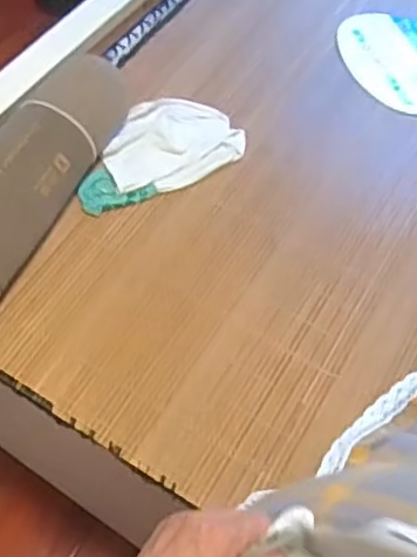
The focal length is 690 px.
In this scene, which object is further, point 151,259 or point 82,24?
point 82,24

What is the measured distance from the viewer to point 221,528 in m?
0.496

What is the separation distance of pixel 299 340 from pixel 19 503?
0.548m

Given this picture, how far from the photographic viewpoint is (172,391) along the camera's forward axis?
780mm

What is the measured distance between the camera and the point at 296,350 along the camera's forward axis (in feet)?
2.726

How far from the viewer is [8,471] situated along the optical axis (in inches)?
42.77

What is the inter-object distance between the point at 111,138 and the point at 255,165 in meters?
0.203

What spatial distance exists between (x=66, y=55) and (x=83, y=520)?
0.693 meters

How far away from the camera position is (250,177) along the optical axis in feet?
3.190

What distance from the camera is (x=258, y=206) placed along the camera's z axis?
3.108 ft

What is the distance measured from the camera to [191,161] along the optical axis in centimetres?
95.5

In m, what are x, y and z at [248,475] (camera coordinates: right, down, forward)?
(0.042, 0.209, 0.735)

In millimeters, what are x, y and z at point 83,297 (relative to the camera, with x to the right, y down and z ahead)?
(-152, 23, 832)

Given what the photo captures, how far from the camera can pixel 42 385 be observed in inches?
29.92

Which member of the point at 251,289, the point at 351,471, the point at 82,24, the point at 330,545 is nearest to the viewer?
the point at 330,545

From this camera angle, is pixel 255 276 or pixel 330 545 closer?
pixel 330 545

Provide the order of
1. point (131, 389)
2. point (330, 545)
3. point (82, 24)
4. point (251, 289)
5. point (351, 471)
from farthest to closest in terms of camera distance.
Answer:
point (82, 24)
point (251, 289)
point (131, 389)
point (351, 471)
point (330, 545)

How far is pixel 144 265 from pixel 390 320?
30.8 cm

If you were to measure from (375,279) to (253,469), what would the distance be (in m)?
0.306

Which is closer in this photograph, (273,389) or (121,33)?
(273,389)

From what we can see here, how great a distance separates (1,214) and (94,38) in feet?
1.131

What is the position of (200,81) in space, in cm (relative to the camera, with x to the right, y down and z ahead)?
(-1.4, -29.0, 105.0)

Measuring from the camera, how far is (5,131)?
33.36 inches
